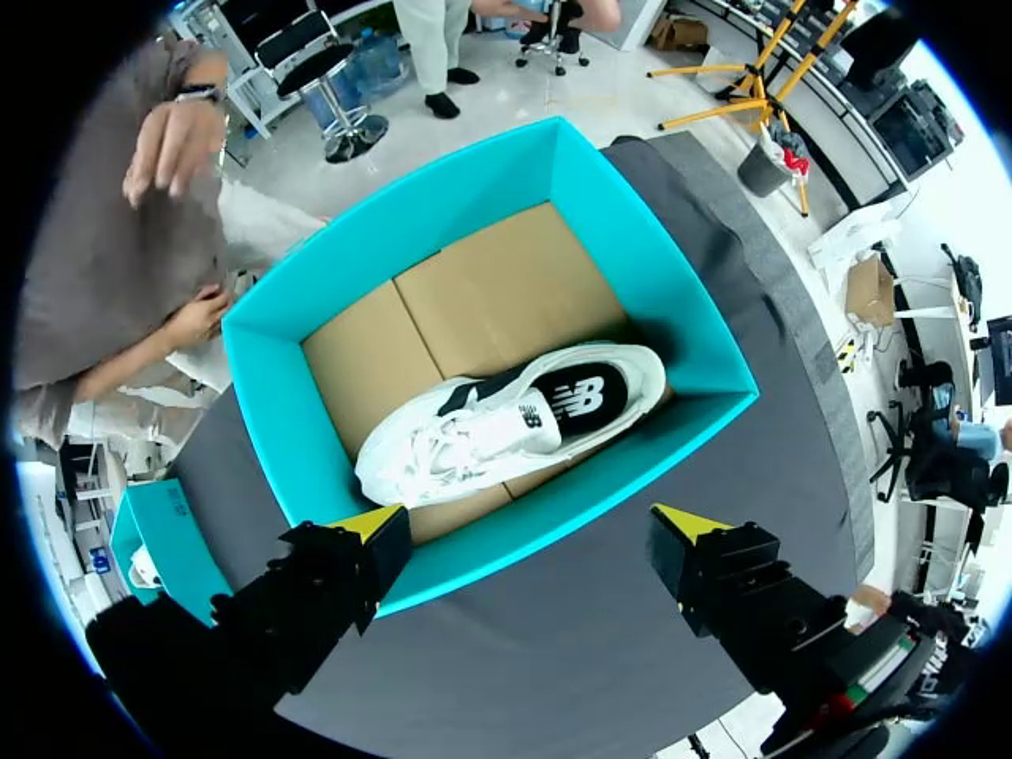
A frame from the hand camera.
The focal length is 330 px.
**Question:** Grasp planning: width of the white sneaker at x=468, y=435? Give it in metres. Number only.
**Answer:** 0.083

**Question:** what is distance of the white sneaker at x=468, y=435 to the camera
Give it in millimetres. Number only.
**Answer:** 253

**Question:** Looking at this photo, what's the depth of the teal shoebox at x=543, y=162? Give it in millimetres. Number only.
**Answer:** 281

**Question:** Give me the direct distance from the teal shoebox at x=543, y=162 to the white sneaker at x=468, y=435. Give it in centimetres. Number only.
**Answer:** 27.5

